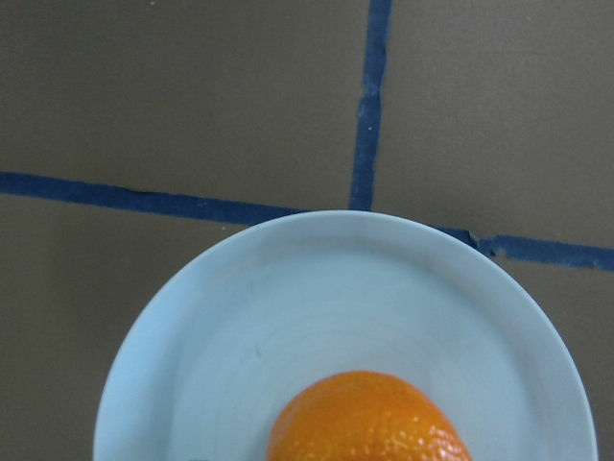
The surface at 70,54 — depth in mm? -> 199mm
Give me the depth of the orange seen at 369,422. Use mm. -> 145mm
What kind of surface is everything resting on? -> A brown surface with blue lines across it
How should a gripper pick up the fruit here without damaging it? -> Close around its sides gently, with just enough force to lift it without squashing it.
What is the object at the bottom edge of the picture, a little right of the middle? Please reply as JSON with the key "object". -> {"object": "orange"}
